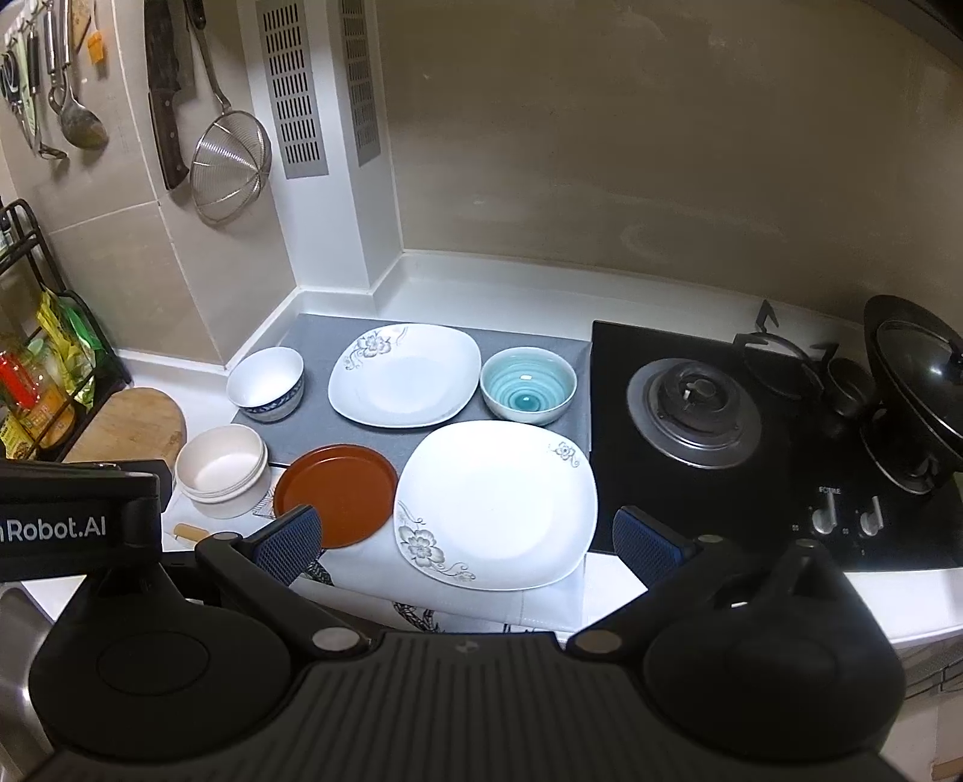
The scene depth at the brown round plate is 0.511 meters.
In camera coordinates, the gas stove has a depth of 0.533 meters.
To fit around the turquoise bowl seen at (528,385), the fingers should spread 0.126 meters.
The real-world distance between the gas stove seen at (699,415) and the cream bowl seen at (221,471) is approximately 0.632 meters.
